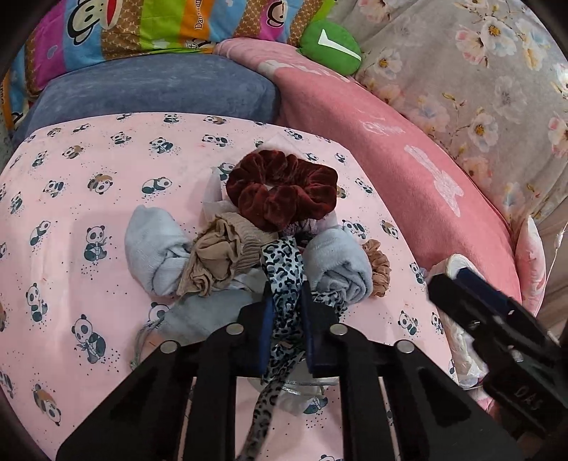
1. How wide does the hand have to open to take the dark red velvet scrunchie? Answer in cm. Number only.
8.1
2. Range to the dark red velvet scrunchie? Answer in cm. Number only.
14.9
3. what is distance of the beige sock to the camera
Answer in cm. Number only.
11.3
